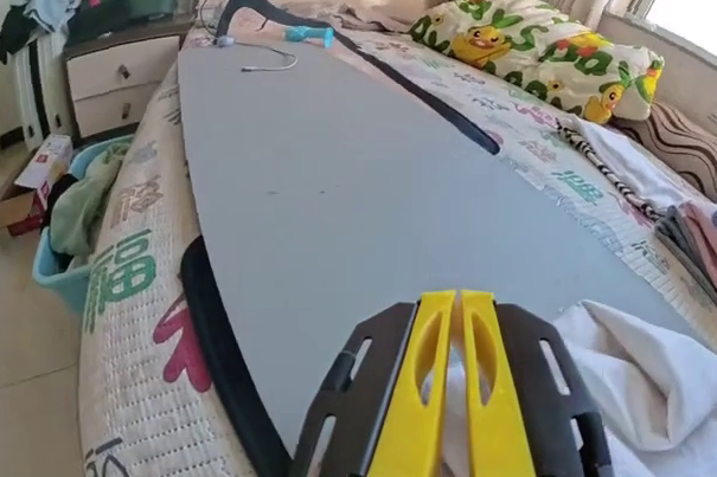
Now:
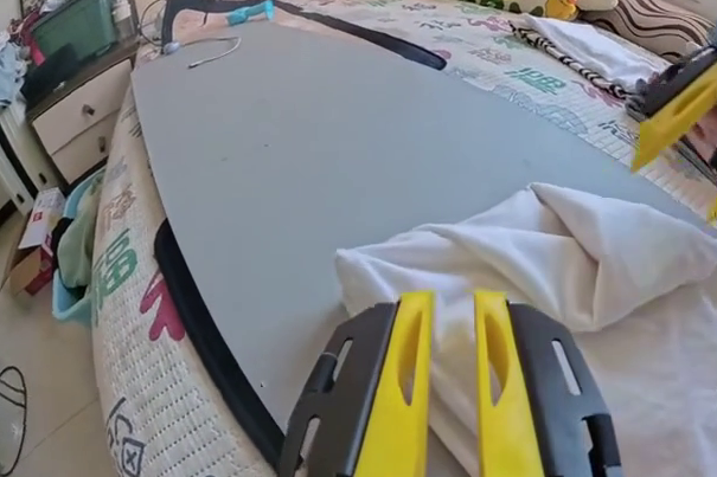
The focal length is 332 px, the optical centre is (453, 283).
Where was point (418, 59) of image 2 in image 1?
[473, 138]
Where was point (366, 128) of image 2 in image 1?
[429, 202]
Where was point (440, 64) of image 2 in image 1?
[493, 148]
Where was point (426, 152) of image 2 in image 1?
[487, 244]
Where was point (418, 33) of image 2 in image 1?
[471, 108]
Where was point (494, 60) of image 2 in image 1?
[541, 156]
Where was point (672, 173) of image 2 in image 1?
[691, 301]
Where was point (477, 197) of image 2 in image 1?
[535, 305]
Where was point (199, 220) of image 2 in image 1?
[242, 254]
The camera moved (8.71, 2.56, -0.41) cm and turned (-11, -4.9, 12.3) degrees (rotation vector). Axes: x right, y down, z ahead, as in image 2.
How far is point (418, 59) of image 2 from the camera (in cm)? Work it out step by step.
In image 1: (473, 138)
Lens distortion: too large to triangulate
Depth by eye: about 57.7 cm
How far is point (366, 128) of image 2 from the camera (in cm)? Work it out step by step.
In image 1: (429, 202)
Lens distortion: too large to triangulate
Depth by eye: about 40.1 cm
